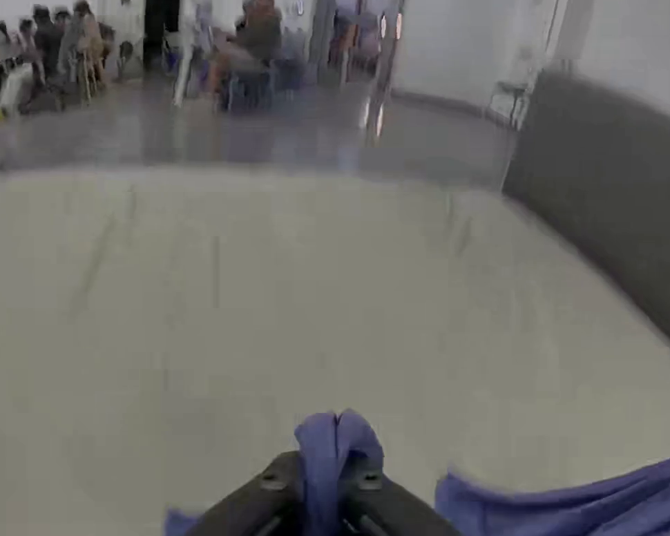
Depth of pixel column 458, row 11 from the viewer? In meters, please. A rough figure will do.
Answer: 6.26 meters.
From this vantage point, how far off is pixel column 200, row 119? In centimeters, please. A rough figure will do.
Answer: 354 centimeters.
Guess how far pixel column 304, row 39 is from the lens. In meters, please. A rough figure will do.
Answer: 5.93 meters.
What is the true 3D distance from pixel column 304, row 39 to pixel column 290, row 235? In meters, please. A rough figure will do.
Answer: 6.35 meters.
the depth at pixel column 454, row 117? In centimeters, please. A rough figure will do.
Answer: 646 centimeters.
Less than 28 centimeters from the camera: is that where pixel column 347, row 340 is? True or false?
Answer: False.
